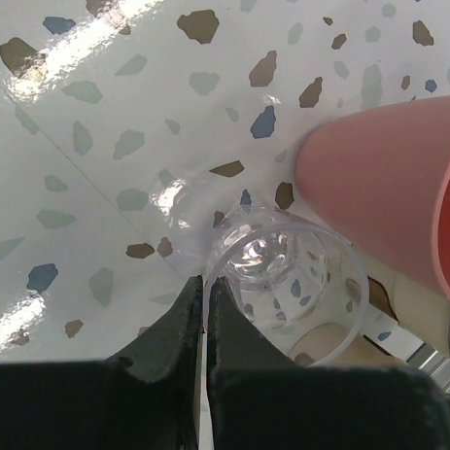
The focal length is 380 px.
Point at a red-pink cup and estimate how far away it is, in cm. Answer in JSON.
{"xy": [420, 188], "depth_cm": 12.0}
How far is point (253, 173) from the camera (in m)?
0.20
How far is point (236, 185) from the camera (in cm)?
20.3
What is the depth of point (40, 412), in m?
0.03
